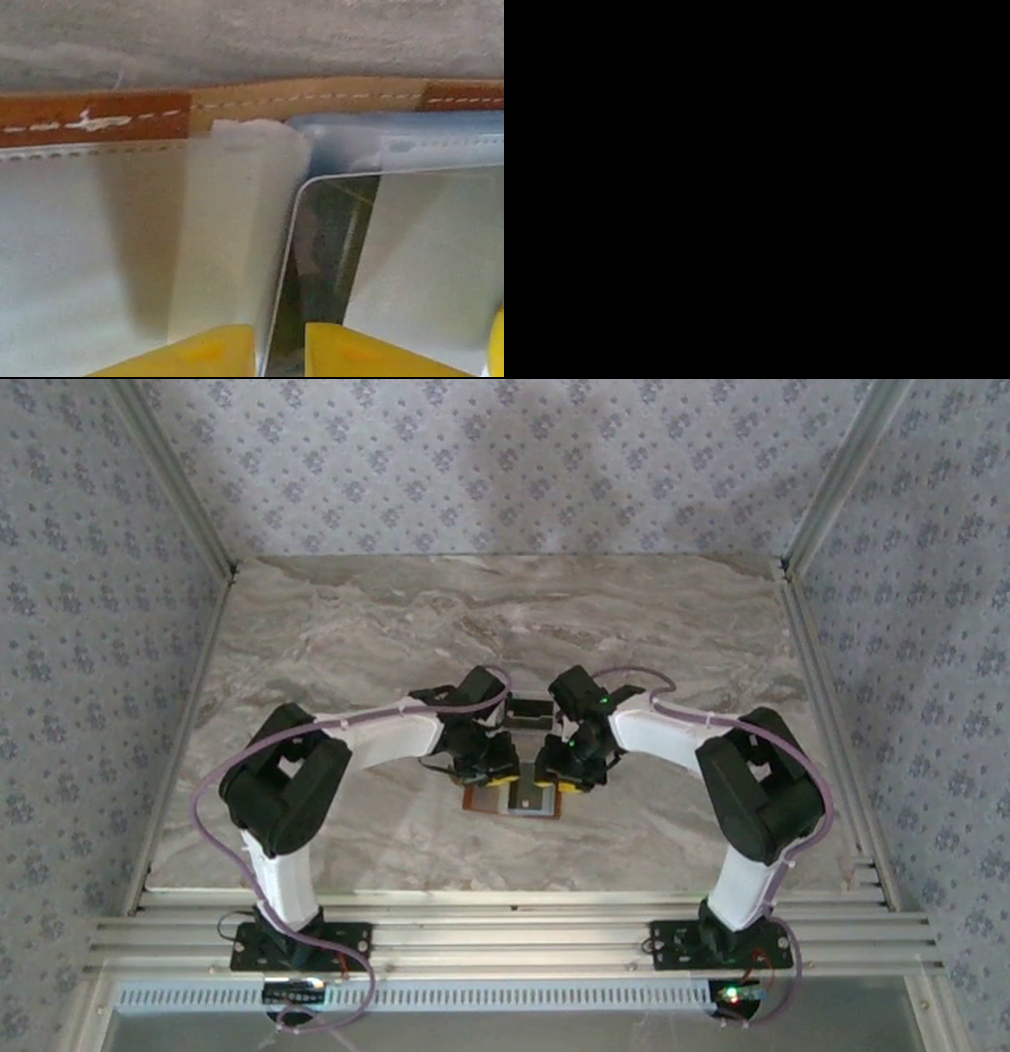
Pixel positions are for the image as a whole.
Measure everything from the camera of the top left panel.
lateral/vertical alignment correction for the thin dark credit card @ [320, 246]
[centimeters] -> 0.6 cm to the right; 1.7 cm up
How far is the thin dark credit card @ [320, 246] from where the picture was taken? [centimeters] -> 9.1 cm
